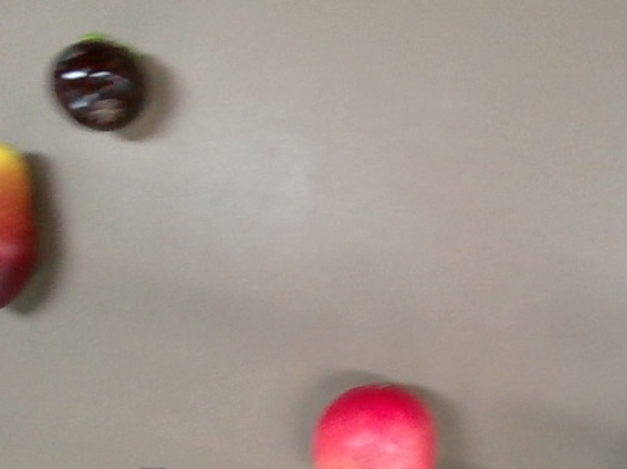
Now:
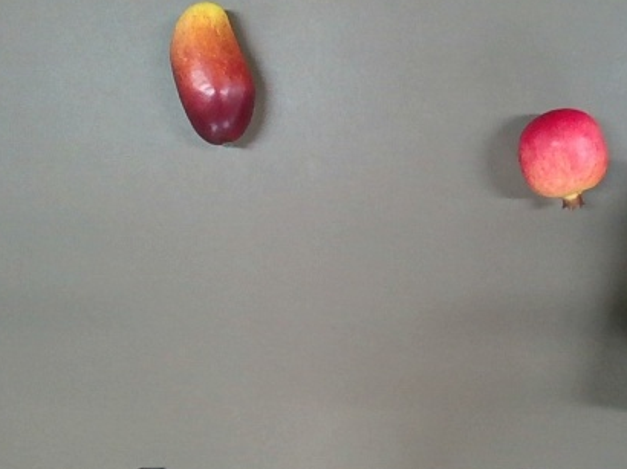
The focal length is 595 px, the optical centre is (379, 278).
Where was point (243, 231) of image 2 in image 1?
[1, 413]
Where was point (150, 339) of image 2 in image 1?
out of view
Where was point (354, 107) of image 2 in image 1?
[155, 303]
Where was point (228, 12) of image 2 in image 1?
[42, 156]
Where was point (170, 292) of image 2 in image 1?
out of view
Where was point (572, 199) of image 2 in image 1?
out of view
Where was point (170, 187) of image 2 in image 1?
out of view
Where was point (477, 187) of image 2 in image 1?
[284, 444]
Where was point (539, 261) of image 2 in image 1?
out of view
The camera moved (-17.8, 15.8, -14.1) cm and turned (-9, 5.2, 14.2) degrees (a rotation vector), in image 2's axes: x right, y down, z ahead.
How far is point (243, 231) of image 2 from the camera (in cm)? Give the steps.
In image 1: (1, 413)
Lens distortion: small
With the camera's turn undone = (1, 413) rotated by (9, -5.2, -14.2) degrees = (-28, 420)
Parallax in x = -28 - 243 = -271 px
Pixels from centre = -28 - 379 = -407 px
Depth = (focal length * move right - pixels from centre * move ahead) / parallax = (595 * (-17.8) - (-407) * (-14.1)) / (-271) = (-10591 - 5738.7) / (-271) = -16329.7 / (-271) = 60.3 cm
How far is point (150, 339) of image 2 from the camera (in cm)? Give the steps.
In image 1: out of view, so can't triangulate
Depth ≈ 62.7 cm
